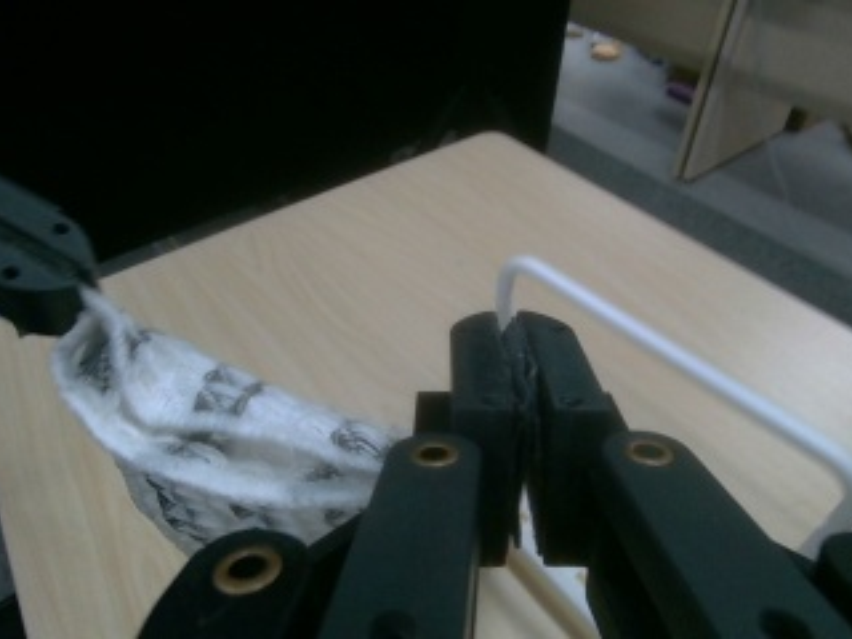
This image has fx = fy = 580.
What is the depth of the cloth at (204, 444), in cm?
11.3
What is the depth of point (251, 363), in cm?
45.7
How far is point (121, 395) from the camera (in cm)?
11.6
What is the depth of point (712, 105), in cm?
159.2
